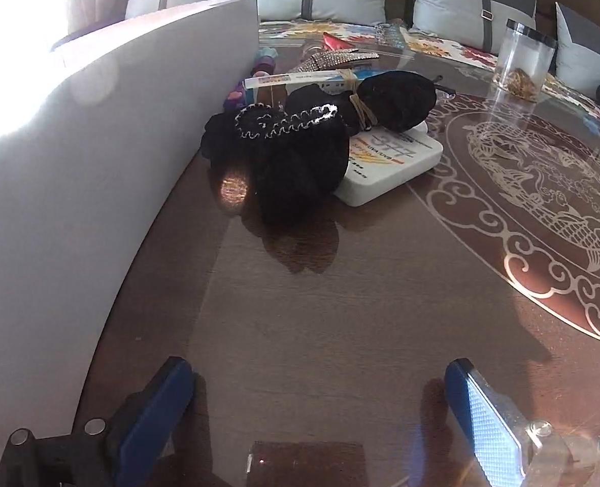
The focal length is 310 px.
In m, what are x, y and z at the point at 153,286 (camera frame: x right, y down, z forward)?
(-0.073, 0.020, 0.142)

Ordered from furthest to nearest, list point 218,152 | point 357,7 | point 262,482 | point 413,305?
1. point 357,7
2. point 218,152
3. point 413,305
4. point 262,482

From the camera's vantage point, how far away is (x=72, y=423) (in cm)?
9.3

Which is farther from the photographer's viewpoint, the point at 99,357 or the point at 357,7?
the point at 357,7

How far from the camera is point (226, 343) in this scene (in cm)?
12.3

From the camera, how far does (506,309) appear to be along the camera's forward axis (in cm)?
12.8

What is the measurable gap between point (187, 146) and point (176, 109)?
3.0 centimetres

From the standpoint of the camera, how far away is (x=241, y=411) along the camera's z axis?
104mm

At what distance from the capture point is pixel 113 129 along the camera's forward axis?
0.12 m

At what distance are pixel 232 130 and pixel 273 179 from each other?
0.04m

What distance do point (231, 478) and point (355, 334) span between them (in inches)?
3.00

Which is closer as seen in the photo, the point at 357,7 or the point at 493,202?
the point at 493,202

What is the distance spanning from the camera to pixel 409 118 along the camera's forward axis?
181mm

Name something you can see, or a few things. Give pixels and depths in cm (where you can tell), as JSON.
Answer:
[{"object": "long white box", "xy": [302, 80]}, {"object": "white flat tube", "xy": [394, 159], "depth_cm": 17.8}, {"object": "rhinestone clip", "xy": [333, 58], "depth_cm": 21.5}, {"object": "tall white panel", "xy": [69, 164], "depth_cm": 9.5}]

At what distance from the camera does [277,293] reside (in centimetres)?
13.8

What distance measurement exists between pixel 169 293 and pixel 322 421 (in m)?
0.09

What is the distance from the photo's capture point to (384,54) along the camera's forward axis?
416 mm

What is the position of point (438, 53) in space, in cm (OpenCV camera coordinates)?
(39.1, -56.7, 72.7)
